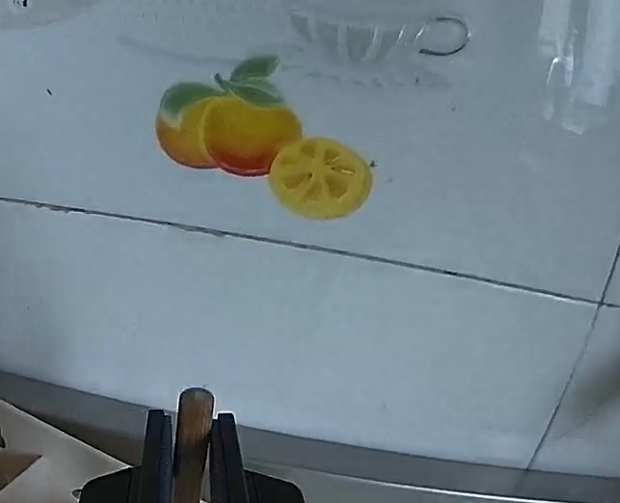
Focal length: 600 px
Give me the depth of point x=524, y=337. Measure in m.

0.290 meters

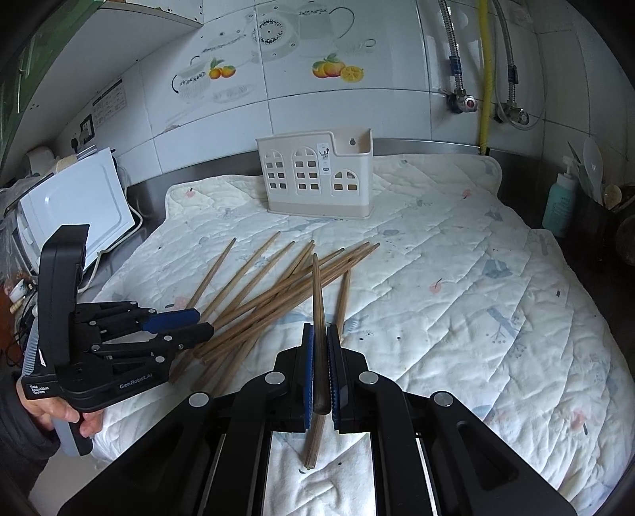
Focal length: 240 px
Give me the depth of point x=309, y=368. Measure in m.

0.083 meters

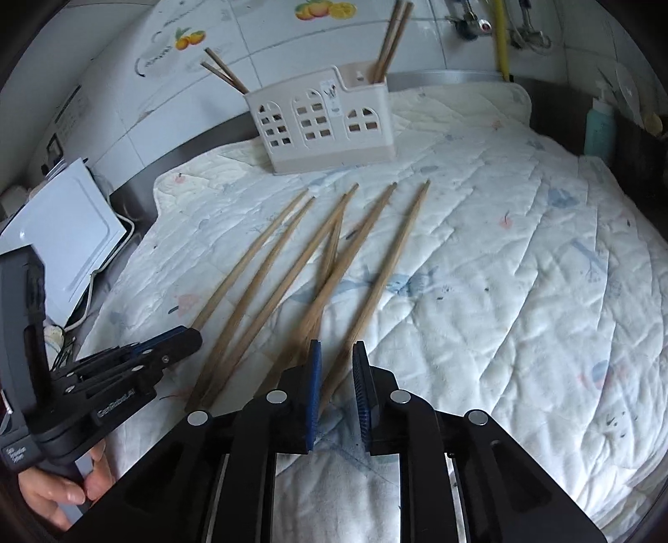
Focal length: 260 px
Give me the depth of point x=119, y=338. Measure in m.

0.209 meters

